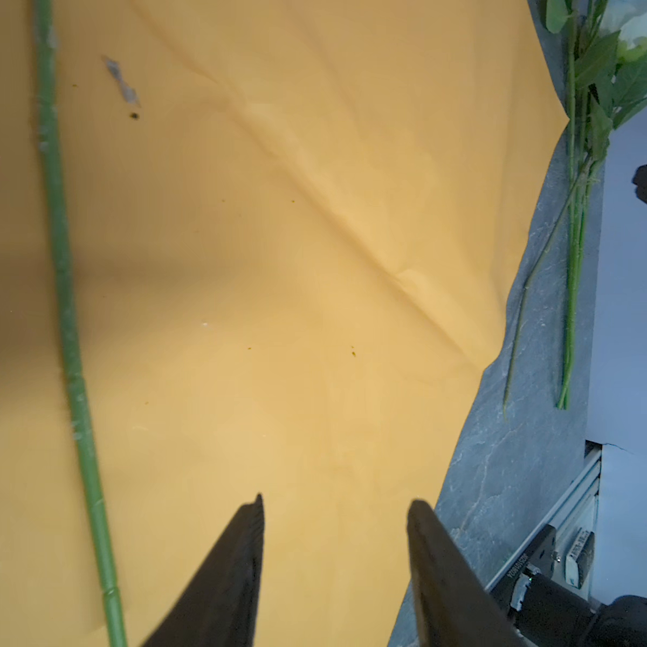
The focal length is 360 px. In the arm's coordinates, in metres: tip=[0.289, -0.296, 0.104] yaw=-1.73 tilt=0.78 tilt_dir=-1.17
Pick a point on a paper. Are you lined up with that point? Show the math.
Paper: pixel (301, 210)
Going straight down, the gripper lands at: (194, 429)
Gap right in the picture ~ 0.056 m
Gap up in the picture ~ 0.095 m
Picture right, in the arm's axes = (cos(yaw), sin(yaw)) = (cos(-1.73), sin(-1.73)) = (-0.159, -0.987)
Picture up, in the arm's axes = (-sin(yaw), cos(yaw)) = (0.987, -0.159)
Move = gap right * picture right + gap up * picture up = 0.056 * (-0.159, -0.987) + 0.095 * (0.987, -0.159) = (0.085, -0.070) m
New position = tip + move = (0.289, -0.296) + (0.085, -0.070) = (0.374, -0.366) m
Length of the move = sqrt(0.085**2 + (-0.070)**2) = 0.110 m
Lined up (within 0.02 m)? 0.110 >= 0.02, so no
